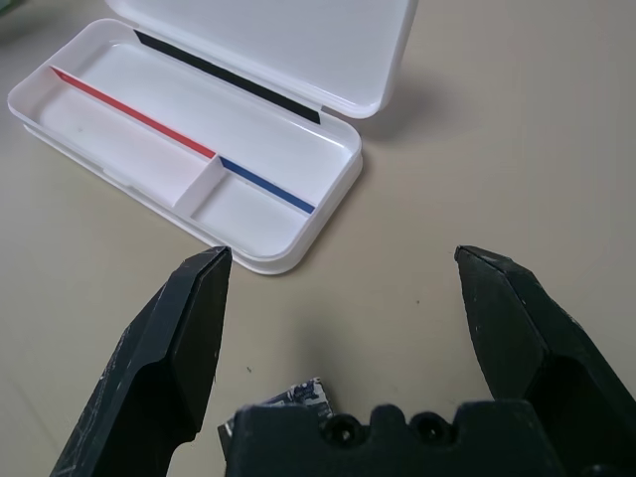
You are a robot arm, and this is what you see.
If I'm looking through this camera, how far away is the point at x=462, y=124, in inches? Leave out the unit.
8.0
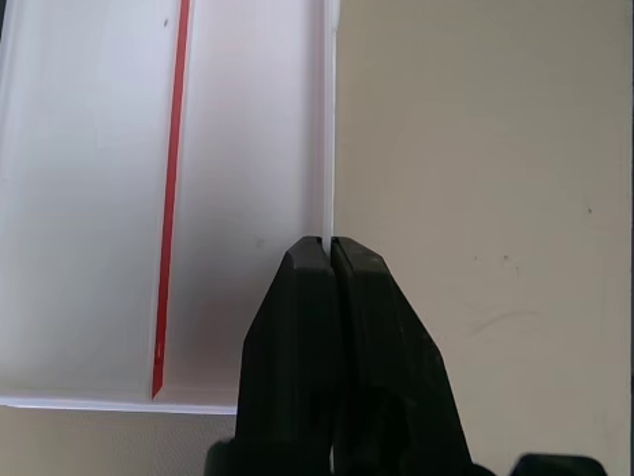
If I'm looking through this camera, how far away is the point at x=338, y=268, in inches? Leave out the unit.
4.1
